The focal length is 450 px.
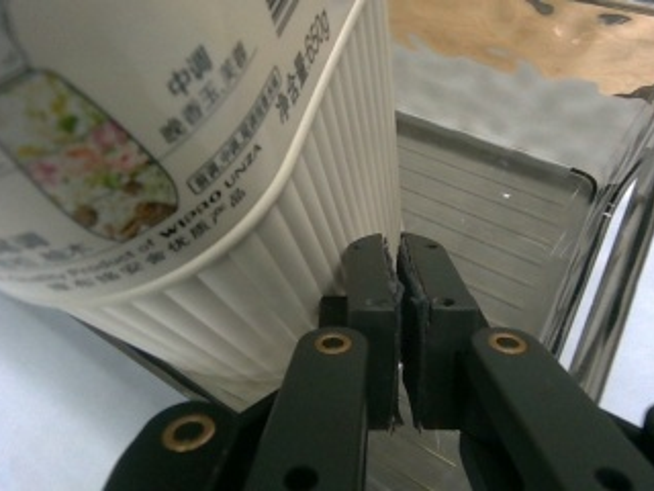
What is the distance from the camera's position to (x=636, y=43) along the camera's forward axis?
0.438ft

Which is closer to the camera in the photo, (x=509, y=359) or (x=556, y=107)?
(x=509, y=359)

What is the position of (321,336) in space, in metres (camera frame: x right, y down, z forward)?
(-0.001, 0.015, 0.072)

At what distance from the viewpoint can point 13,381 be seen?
7.33 inches

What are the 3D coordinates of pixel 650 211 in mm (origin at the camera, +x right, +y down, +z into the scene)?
(72, -8, 95)

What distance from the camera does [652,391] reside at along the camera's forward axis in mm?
143

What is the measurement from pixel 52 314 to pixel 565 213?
0.222 metres

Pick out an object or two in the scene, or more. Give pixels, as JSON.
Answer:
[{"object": "ribbed cream bottle", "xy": [174, 154]}]

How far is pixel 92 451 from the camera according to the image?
0.167 metres

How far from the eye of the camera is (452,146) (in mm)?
202

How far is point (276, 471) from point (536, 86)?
16.7cm

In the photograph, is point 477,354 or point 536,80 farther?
point 536,80

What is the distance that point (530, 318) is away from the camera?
16.1 centimetres

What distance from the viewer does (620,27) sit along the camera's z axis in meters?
0.134

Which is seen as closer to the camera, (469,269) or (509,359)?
(509,359)

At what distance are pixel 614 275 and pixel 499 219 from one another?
8.8cm

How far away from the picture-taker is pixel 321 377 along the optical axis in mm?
63

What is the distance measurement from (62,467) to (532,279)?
18.9cm
